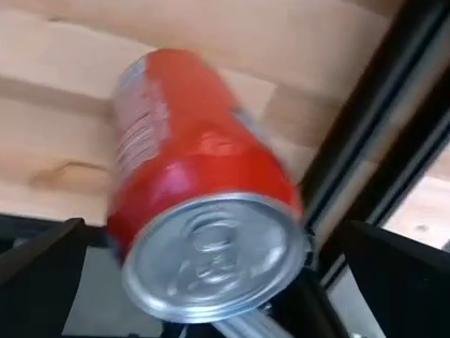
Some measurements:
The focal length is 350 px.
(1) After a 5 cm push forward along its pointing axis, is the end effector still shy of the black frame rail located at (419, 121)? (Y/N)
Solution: Y.
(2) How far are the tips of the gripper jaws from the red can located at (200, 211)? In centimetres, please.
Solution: 2.0 cm.
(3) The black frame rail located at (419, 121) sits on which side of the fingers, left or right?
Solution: Right.
